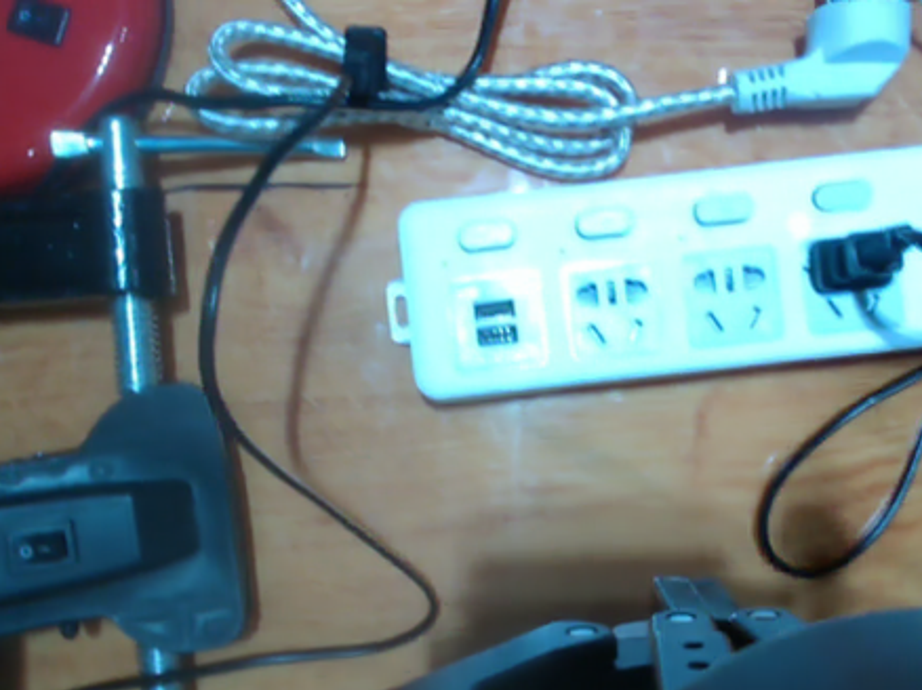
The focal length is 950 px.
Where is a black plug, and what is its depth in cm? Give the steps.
Position in the image: (855, 261)
Edges: (808, 271), (902, 255)
Span in the image = sqrt((902 - 808)**2 + (271 - 255)**2) = 95 px
Real span ~ 3.3 cm
Depth = focal length * real span / span in the image = 950 * 3.3 / 95 = 33.0 cm
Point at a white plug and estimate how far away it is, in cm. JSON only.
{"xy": [836, 76], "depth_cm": 34.2}
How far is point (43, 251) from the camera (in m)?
0.337
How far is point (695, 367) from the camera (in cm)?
33.7
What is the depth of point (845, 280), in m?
0.322
